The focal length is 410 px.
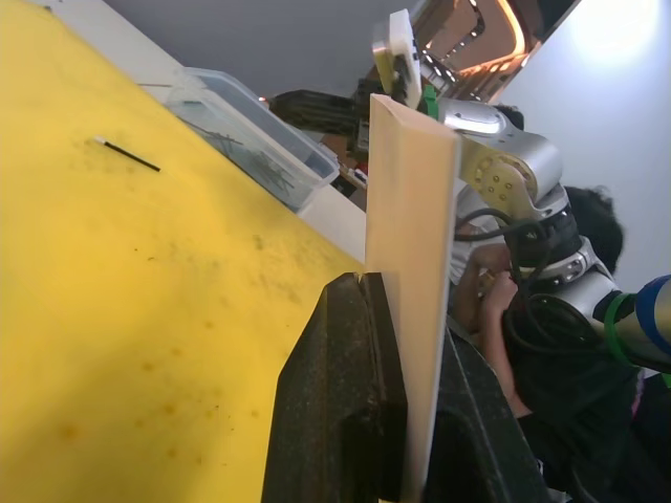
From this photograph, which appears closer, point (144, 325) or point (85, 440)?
point (85, 440)

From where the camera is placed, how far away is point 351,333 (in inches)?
2.67

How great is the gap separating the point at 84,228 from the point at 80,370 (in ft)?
0.321

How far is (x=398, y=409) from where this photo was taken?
0.191 feet

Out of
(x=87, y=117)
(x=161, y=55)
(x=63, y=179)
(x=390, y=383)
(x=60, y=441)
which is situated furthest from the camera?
(x=161, y=55)

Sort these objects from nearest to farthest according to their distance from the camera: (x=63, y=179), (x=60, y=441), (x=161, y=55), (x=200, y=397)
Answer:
(x=60, y=441) → (x=200, y=397) → (x=63, y=179) → (x=161, y=55)

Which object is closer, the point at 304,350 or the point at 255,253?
the point at 304,350

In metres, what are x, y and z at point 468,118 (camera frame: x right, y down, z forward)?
(0.105, -0.109, 0.330)

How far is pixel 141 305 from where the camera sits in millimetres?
228

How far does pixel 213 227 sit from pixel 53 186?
0.362 ft

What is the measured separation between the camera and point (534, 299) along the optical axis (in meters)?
0.349

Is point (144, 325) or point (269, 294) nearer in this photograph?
point (144, 325)

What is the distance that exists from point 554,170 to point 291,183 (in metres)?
0.257

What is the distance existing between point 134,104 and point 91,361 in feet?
1.001

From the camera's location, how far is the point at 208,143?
0.445 metres

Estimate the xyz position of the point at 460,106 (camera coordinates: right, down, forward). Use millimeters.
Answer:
(102, -122, 340)

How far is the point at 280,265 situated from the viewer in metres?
0.354

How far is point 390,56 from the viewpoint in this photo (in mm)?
294

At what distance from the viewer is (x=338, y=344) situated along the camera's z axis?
66mm

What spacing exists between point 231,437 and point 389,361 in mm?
169

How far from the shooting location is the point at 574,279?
343mm

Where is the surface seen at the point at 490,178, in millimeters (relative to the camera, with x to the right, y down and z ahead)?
(120, -59, 322)

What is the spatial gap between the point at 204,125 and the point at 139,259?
0.818 feet
